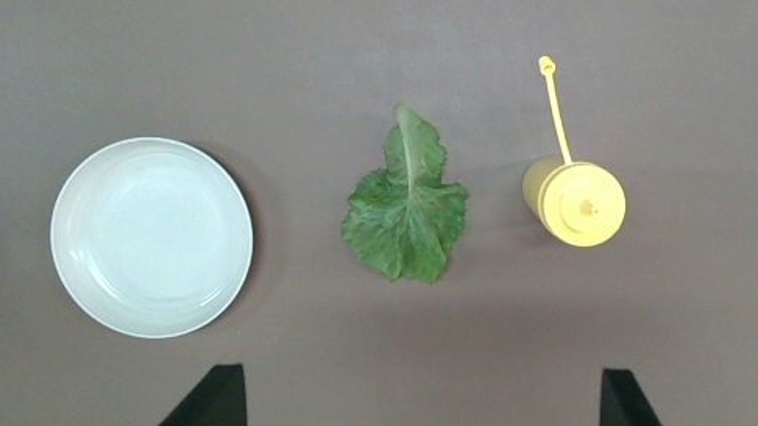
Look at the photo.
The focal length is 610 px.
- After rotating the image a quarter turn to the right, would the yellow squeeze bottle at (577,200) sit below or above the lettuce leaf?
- Below
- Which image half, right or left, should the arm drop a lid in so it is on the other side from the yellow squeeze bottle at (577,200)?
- Left
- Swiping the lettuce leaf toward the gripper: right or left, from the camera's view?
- Right
